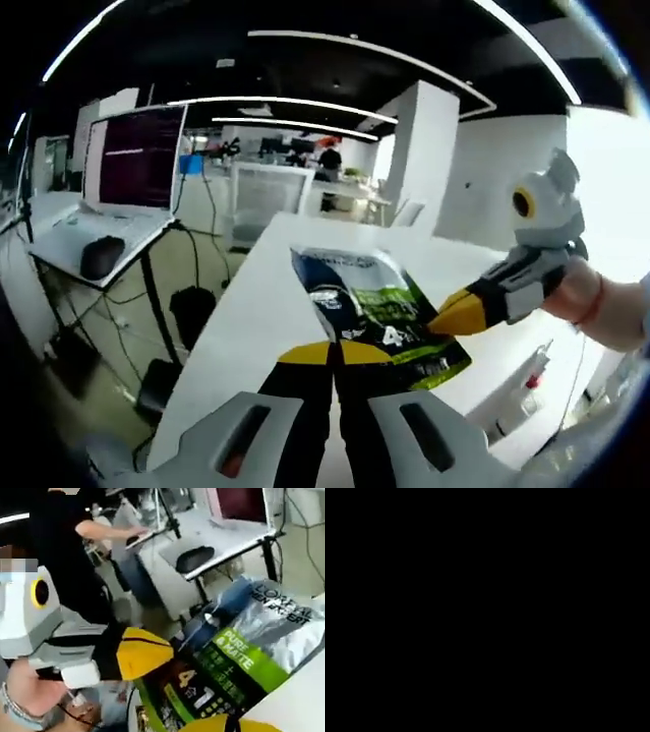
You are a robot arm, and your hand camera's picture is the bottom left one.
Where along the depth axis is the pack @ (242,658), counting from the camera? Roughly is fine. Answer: about 5 inches
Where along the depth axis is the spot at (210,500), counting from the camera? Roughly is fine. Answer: about 26 inches
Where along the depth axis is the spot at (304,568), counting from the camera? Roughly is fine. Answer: about 69 inches
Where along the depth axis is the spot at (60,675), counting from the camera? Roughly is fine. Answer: about 6 inches
